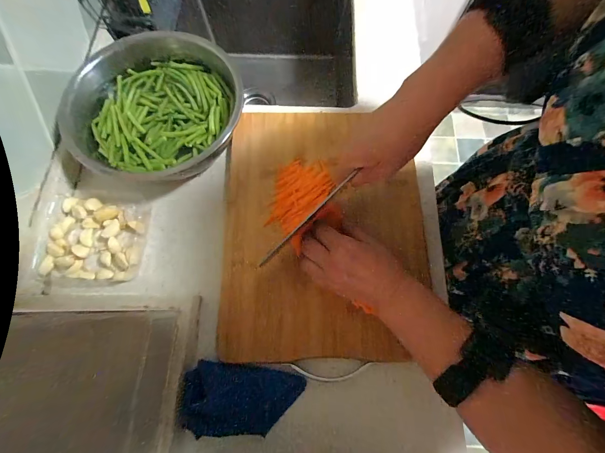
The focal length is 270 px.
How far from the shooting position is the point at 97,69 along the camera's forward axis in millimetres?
426

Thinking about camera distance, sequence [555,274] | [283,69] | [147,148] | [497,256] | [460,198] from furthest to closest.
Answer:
[283,69] → [147,148] → [460,198] → [497,256] → [555,274]

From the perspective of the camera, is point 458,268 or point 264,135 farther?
point 264,135

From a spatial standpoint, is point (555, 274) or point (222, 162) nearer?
point (555, 274)

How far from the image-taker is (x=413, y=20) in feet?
3.28

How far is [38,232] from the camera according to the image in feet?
1.29

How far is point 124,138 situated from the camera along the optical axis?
1.378ft

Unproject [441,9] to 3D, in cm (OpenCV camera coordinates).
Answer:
(50.1, -78.3, 97.7)

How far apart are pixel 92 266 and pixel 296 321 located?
30.9cm

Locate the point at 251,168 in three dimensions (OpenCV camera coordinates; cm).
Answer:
(-8.2, -9.4, 43.7)

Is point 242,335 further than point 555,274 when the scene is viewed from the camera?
Yes

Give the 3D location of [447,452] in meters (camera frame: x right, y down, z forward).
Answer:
(0.183, 0.286, 0.342)

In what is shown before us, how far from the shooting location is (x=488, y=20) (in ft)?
0.81

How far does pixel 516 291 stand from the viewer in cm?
27.5

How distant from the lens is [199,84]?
444mm

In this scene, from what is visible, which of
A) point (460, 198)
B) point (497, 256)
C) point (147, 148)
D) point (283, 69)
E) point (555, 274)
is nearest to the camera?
point (555, 274)

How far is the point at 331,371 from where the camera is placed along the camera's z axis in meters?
0.36

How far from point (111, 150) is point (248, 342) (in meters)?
0.35

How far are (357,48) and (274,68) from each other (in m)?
0.48

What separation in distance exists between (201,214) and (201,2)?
55.9 centimetres

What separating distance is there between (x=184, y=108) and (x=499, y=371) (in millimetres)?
521

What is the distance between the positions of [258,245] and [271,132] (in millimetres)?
193

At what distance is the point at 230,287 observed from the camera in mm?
383
